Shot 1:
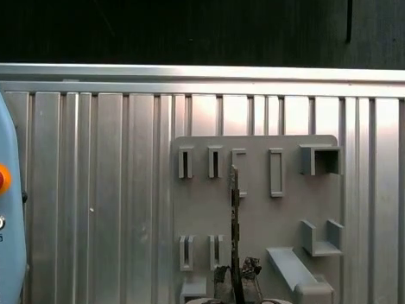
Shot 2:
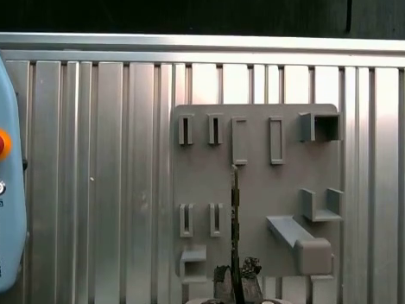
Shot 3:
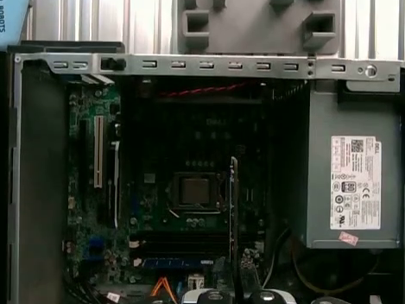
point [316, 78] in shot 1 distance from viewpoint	0.43 m
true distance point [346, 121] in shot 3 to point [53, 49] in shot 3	0.25 m
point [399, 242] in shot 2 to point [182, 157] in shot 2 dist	0.30 m
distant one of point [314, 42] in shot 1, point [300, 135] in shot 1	point [314, 42] in shot 1
